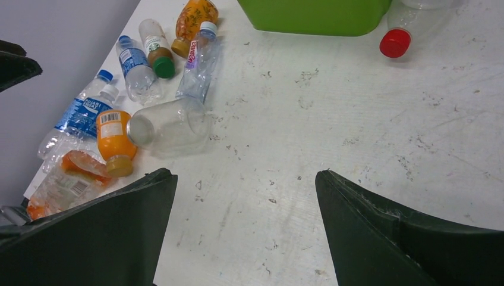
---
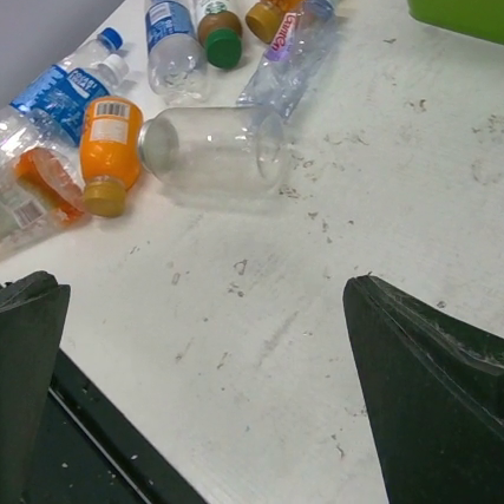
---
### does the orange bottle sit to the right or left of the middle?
Left.

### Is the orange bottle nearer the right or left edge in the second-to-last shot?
Left.

